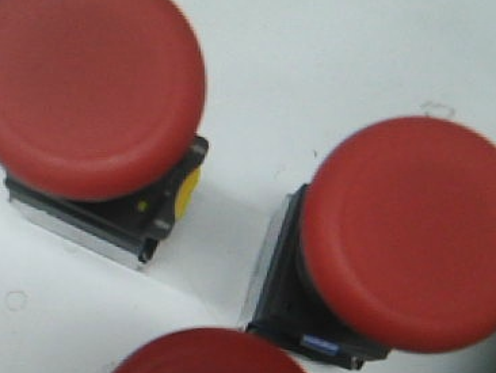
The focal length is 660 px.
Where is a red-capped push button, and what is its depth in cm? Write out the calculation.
Position in the image: (420, 233)
Edge pixels: (420, 118), (420, 350)
Apparent size = 350 - 118 = 232 px
Physical size: about 3.7 cm
Distance from the camera = focal length * physical size / apparent size = 660 * 3.7 / 232 = 10.5 cm
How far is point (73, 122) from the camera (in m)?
0.10
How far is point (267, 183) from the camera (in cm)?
18.3
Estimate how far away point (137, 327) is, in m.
0.17
